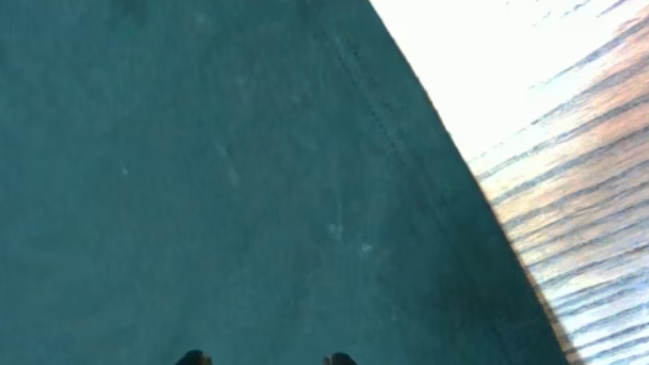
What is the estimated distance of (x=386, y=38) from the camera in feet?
0.548

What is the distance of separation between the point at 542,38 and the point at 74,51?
0.200 m

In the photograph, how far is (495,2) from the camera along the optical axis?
0.503 ft

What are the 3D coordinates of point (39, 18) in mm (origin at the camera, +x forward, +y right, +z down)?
(223, -143, -83)

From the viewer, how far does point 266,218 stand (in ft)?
0.659

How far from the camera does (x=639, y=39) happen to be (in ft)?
0.470

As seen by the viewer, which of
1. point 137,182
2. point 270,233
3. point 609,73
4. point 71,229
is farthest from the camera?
point 71,229

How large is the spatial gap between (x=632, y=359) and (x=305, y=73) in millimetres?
146

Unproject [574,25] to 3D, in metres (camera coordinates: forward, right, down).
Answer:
(0.148, 0.071, -0.045)

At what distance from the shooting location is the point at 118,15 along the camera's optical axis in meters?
0.205

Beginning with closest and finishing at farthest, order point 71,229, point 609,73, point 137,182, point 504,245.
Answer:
point 609,73, point 504,245, point 137,182, point 71,229

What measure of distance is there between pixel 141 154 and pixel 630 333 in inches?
8.02

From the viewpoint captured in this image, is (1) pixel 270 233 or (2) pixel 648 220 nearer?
(2) pixel 648 220

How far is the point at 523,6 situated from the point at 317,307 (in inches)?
5.22

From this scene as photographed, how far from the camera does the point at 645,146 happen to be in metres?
0.148

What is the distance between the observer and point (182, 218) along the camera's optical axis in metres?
0.218

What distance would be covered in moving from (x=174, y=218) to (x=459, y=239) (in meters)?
0.128

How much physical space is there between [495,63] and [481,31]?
0.036 ft

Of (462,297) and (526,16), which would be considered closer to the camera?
(526,16)

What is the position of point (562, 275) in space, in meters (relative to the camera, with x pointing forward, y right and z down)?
(0.164, 0.078, 0.031)

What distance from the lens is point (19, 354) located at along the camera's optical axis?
302mm

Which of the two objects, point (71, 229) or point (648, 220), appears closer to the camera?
point (648, 220)

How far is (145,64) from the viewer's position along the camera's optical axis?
206 mm
